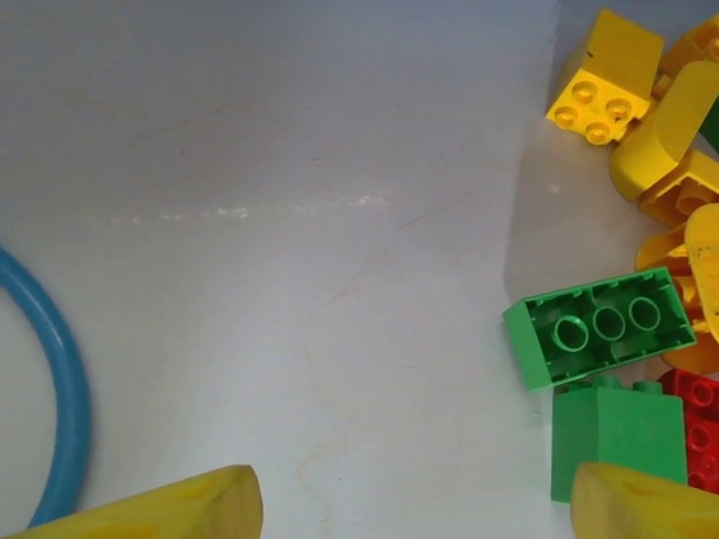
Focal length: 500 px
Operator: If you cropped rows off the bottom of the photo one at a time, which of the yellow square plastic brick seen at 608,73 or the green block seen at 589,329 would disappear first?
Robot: The green block.
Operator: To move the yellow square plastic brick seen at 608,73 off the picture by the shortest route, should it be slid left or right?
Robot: Right.
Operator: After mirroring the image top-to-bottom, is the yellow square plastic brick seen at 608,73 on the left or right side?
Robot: Right.
